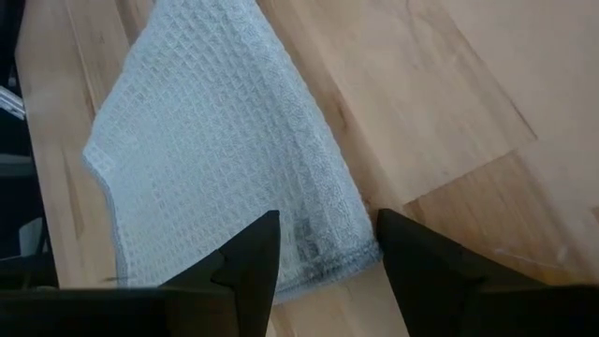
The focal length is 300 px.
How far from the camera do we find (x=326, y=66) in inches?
4.79

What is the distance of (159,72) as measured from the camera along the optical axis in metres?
0.177

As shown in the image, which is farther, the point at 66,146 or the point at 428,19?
the point at 66,146

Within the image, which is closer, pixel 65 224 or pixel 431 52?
pixel 431 52

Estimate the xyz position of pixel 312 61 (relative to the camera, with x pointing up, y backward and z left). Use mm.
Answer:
(45, -126, -4)

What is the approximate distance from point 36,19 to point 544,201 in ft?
1.903

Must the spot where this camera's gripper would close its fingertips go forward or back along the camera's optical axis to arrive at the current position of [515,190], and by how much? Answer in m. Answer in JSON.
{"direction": "back", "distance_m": 0.025}

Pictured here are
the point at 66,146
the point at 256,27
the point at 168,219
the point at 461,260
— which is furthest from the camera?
the point at 66,146

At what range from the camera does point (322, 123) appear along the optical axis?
114mm

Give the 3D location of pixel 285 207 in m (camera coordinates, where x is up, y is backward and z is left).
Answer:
(-0.015, -0.124, 0.007)

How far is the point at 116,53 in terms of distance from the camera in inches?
9.98

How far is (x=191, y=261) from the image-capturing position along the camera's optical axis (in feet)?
0.564

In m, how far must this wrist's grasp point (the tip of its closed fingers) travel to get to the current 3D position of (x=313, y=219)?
0.008

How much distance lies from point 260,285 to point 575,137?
0.087m

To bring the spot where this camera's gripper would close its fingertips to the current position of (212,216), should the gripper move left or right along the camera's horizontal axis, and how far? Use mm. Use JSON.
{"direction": "left", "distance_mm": 57}

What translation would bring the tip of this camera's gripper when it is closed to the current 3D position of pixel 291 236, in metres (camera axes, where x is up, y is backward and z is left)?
(-0.008, -0.012, 0.015)

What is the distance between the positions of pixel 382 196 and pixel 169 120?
0.437ft

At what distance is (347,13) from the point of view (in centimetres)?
11.5

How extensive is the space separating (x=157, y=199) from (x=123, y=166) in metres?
0.053

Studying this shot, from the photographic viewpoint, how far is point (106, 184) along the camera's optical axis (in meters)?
0.240

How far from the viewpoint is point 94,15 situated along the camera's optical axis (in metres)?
0.282

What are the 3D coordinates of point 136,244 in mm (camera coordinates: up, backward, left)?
(-53, -216, 119)

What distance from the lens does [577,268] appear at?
0.076 m

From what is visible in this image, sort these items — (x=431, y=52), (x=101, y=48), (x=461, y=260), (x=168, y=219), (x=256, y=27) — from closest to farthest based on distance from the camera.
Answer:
(x=461, y=260), (x=431, y=52), (x=256, y=27), (x=168, y=219), (x=101, y=48)

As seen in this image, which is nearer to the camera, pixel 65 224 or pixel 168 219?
pixel 168 219

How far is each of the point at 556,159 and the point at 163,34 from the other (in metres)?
0.183

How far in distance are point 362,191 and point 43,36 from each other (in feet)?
1.627
